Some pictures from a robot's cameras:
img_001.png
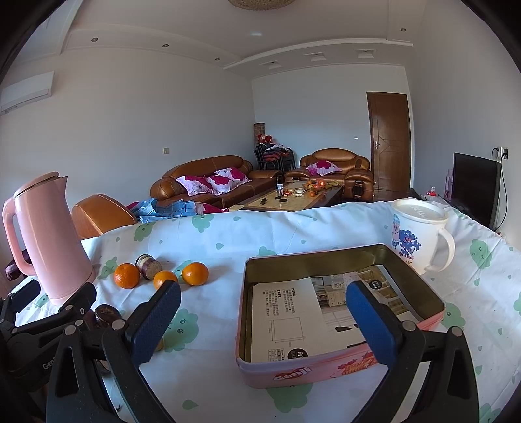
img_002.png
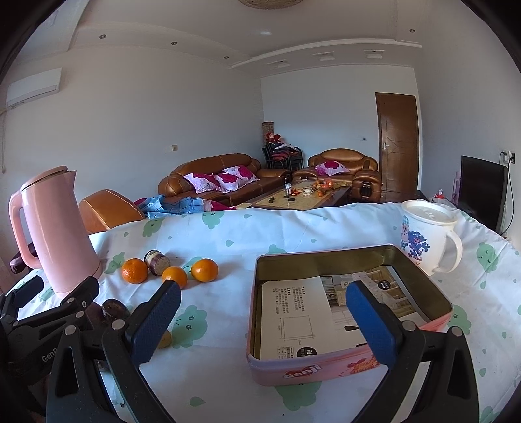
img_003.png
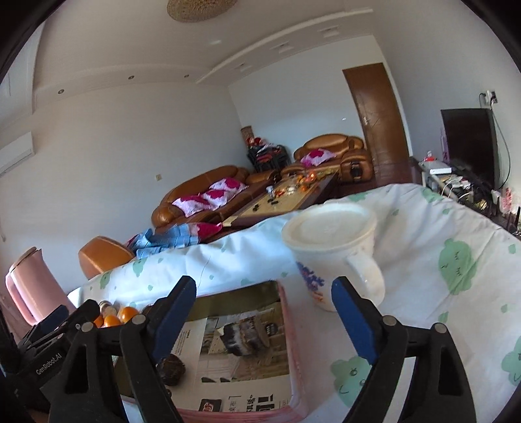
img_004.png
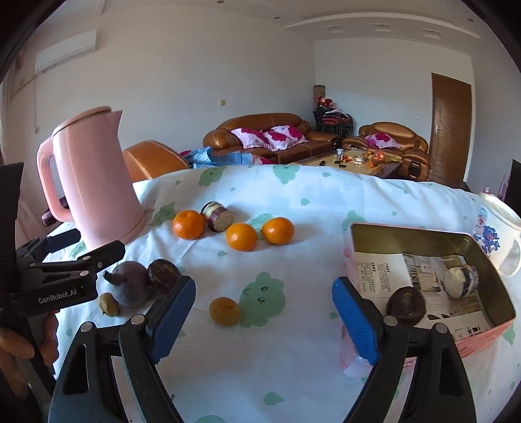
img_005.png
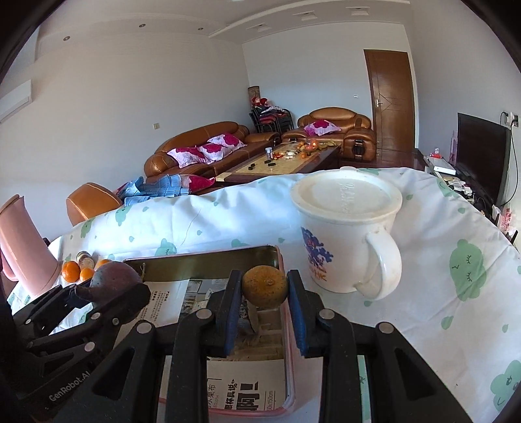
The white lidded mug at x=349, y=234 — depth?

0.13 meters

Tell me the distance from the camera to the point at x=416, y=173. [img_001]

3.04 meters

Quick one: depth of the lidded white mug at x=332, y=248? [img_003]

0.15 meters

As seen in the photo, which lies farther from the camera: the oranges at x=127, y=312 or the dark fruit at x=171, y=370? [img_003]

the oranges

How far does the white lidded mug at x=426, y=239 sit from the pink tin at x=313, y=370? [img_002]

0.22 meters

